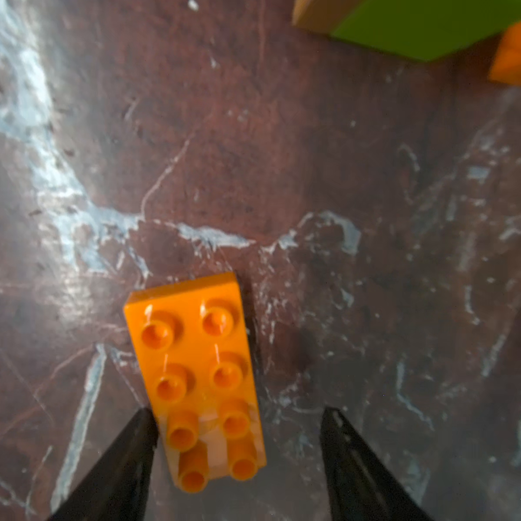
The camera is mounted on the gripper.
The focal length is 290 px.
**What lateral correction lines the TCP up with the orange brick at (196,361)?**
Left: 0.012 metres.

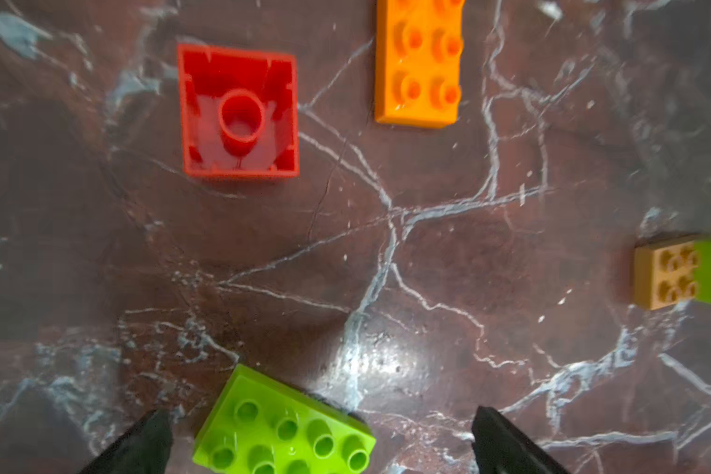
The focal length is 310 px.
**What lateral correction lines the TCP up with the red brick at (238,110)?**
Left: 0.025 metres.

